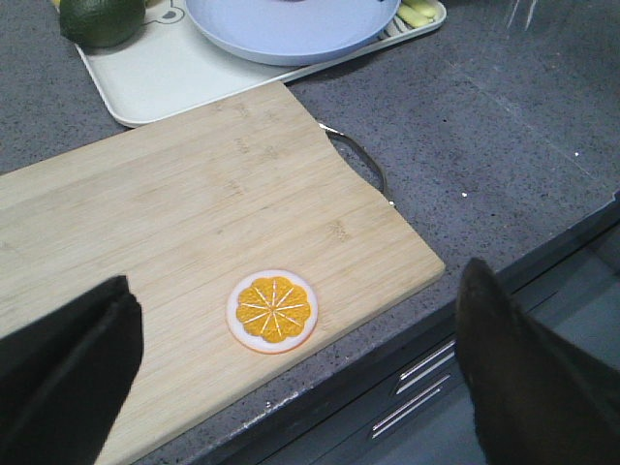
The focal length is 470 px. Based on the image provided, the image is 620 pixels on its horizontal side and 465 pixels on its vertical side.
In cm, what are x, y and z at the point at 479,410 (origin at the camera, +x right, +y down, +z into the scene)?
(3.3, 3.9, 9.3)

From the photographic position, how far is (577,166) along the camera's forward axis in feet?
1.34

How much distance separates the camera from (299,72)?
0.46 m

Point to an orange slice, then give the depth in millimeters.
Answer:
(272, 309), 304 millimeters

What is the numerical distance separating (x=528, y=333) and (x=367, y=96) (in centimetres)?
40.4

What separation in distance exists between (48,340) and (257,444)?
0.26m

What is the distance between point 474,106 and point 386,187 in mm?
141

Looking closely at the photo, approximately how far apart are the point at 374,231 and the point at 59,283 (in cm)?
21.7

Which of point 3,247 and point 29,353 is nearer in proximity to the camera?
point 29,353

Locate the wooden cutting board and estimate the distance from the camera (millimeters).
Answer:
(194,223), 347 millimeters

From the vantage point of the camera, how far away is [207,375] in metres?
0.28

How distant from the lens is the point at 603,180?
400mm

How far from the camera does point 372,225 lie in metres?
0.35

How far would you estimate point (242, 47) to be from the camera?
45.5 centimetres

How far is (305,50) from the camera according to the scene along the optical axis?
0.50m

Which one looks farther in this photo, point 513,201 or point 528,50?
point 528,50

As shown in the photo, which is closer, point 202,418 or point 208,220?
point 202,418

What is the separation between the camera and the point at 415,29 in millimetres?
516

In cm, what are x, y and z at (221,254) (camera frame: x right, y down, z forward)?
(-6.2, 3.0, 33.2)
